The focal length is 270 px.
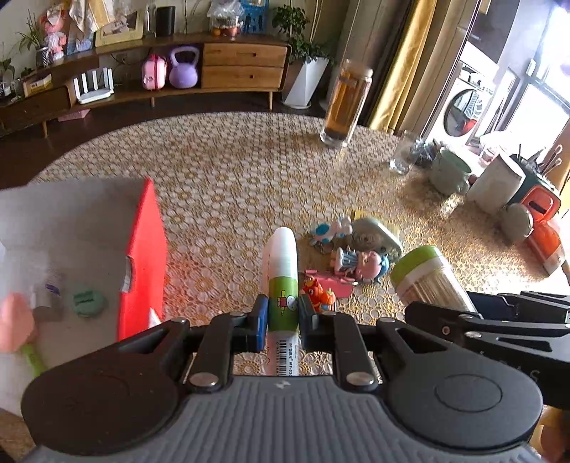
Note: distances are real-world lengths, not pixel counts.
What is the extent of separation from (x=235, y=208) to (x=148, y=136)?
0.26 m

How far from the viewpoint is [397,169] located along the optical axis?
511 millimetres

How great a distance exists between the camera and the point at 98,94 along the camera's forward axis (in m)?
1.17

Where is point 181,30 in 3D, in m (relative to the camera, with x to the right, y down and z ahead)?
(-0.655, -1.349, 1.261)

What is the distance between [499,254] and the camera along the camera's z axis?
0.42 metres

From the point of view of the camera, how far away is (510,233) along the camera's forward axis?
0.45 meters

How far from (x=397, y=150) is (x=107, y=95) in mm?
1645

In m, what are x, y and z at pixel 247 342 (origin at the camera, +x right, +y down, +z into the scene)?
(-0.013, 0.040, 0.096)

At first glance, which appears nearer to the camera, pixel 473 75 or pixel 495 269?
pixel 495 269

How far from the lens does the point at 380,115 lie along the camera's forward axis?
1.55 meters

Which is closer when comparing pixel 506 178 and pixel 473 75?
pixel 506 178

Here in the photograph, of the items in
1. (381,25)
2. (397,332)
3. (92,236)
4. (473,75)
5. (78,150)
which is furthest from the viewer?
(473,75)

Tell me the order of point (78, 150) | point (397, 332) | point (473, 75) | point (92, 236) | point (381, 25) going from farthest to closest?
point (473, 75) > point (381, 25) > point (78, 150) > point (92, 236) > point (397, 332)

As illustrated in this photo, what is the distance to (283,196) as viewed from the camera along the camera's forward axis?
392mm

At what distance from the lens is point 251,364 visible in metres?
0.23

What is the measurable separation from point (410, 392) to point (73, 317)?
308 millimetres

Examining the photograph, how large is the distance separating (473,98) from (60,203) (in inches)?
97.84

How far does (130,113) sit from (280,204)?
158.1cm

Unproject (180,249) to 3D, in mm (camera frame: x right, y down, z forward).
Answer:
(-121, 15, 302)

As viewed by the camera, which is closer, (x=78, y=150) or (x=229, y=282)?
(x=229, y=282)

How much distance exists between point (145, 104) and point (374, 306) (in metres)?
1.83

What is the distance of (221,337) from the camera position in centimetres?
8.2

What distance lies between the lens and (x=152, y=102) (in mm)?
1442
